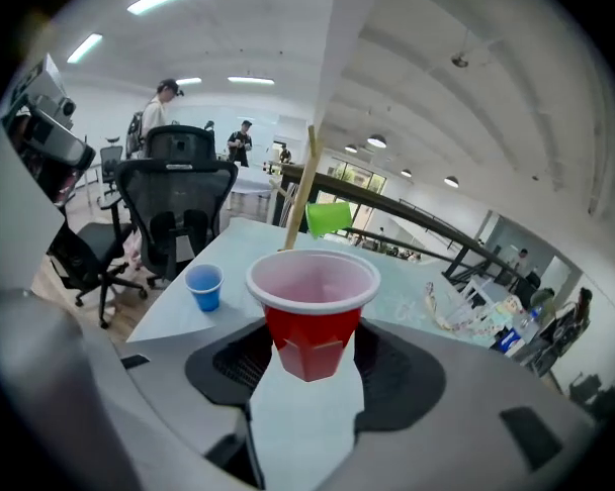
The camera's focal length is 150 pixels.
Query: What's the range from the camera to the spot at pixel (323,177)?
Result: About 73.2cm.
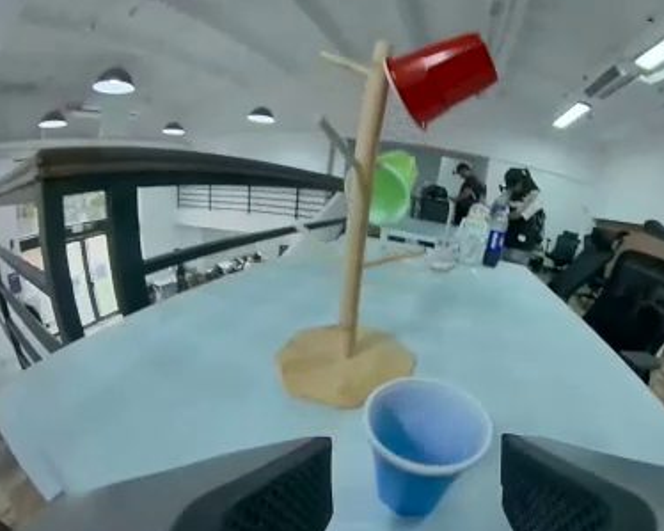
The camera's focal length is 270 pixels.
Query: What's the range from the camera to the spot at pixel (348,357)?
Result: About 30.3cm.
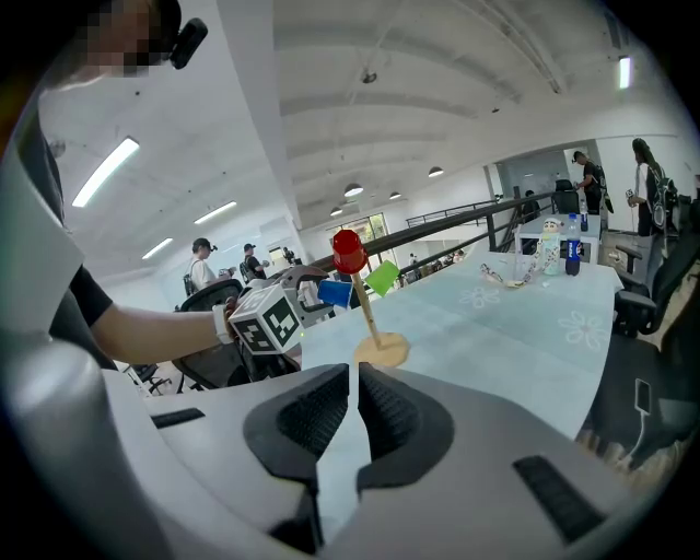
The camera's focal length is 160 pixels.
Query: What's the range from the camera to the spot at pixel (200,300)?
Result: About 50.2cm.
